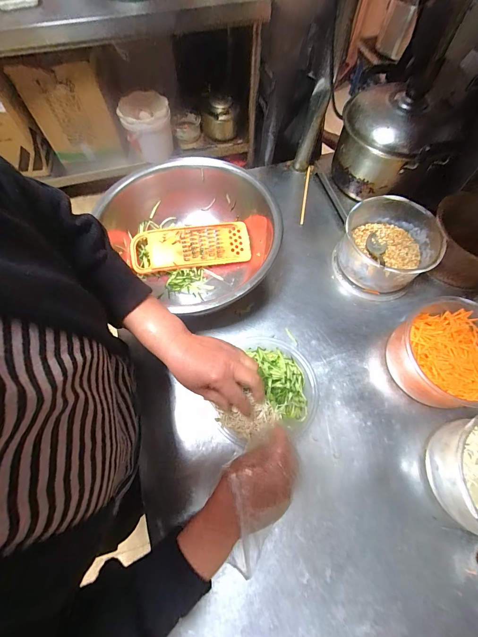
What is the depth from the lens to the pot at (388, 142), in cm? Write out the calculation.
Edges: (380, 84), (380, 196)
Actual size across the view ≈ 22.4 cm
Size in pixels = 196 − 84 = 112 px
Focal length ≈ 290 px
Distance = focal length × actual size ÷ size in pixels = 290 × 22.4 ÷ 112 = 58.0 cm
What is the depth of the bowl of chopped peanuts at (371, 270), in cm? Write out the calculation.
Edges: (336, 245), (446, 245)
Actual size across the view ≈ 21.6 cm
Size in pixels = 446 − 336 = 110 px
Distance = focal length × actual size ÷ size in pixels = 290 × 21.6 ÷ 110 = 56.9 cm
